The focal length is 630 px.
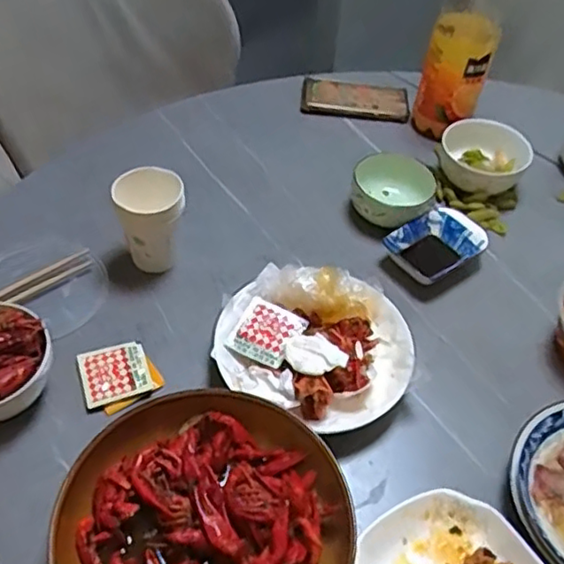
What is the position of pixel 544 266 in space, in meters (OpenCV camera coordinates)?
(0.330, -0.019, 0.796)

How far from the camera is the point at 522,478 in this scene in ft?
1.83

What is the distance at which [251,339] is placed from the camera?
0.64 metres

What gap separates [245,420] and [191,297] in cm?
20.4

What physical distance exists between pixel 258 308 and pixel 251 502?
0.21 meters

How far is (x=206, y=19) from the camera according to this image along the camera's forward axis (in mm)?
1337

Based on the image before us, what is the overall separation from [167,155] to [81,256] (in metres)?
0.20

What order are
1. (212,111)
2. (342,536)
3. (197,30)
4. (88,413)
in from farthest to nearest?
(197,30)
(212,111)
(88,413)
(342,536)

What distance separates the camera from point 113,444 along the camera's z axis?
20.89 inches

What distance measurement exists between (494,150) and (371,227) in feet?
0.77

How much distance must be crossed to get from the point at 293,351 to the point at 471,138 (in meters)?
0.46

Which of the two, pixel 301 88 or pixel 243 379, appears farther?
pixel 301 88

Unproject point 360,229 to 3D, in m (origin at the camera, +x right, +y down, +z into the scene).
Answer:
(0.101, -0.067, 0.807)

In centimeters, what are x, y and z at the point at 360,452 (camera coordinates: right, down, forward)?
(7.6, 16.6, 60.7)

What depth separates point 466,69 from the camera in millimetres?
864

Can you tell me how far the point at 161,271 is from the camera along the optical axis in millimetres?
743

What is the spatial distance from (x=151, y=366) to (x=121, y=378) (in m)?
0.04

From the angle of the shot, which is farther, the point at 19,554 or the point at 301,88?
the point at 301,88

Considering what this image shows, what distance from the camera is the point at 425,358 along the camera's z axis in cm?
66.8

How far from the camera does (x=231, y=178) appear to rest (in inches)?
33.27

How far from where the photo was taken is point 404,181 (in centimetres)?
84.6

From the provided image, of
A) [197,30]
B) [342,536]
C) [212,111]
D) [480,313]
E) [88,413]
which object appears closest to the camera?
[342,536]

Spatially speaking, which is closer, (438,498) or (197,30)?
(438,498)
